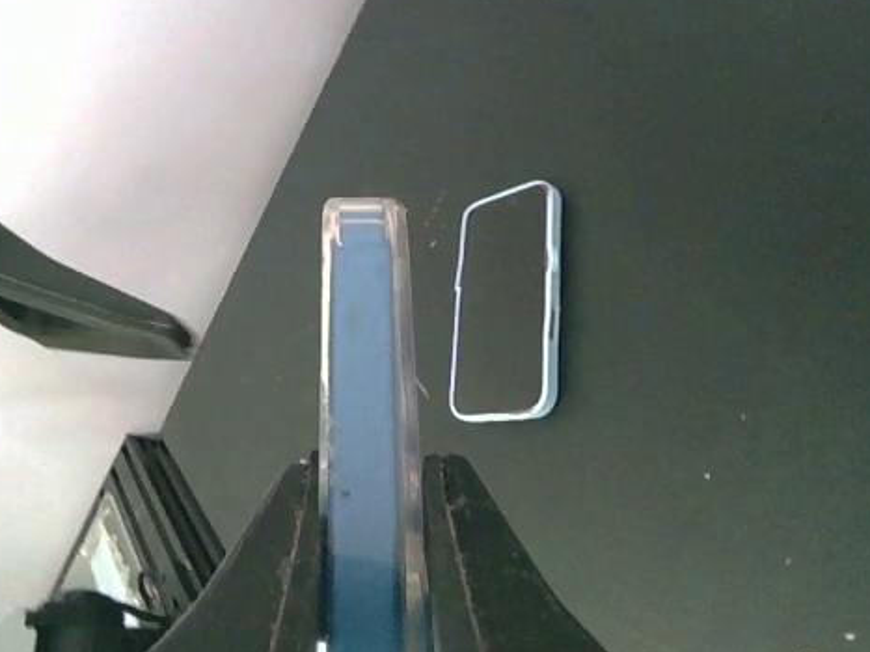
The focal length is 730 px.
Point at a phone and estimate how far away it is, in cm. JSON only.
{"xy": [511, 231], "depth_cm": 47.5}
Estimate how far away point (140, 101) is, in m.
0.736
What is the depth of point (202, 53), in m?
0.753
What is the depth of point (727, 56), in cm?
40.7
